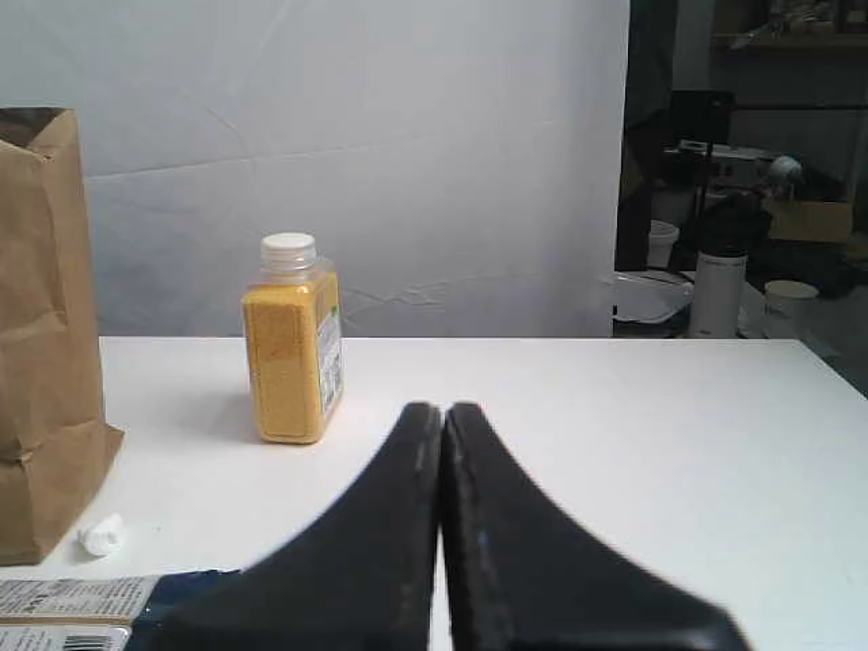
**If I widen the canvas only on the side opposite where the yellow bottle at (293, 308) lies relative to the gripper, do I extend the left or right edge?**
right

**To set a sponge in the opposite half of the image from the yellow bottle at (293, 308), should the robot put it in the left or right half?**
right

